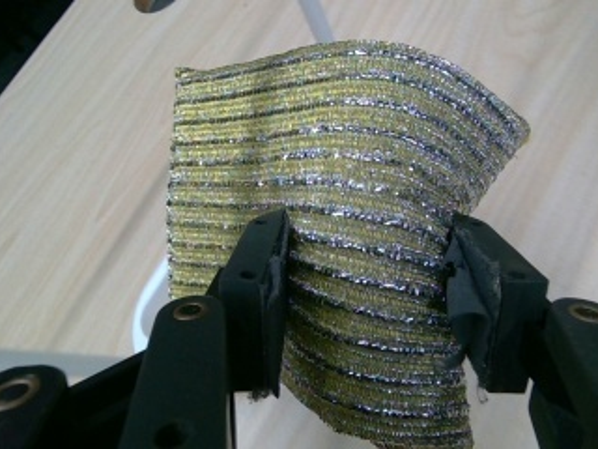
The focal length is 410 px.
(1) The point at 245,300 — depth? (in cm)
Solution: 7.6cm.
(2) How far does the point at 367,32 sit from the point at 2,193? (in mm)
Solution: 277mm.
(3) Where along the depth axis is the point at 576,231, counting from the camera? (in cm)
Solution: 16.1cm.
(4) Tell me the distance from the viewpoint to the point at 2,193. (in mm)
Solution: 304mm.
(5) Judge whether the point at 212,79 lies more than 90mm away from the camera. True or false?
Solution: True.
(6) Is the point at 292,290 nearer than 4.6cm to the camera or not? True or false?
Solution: False.
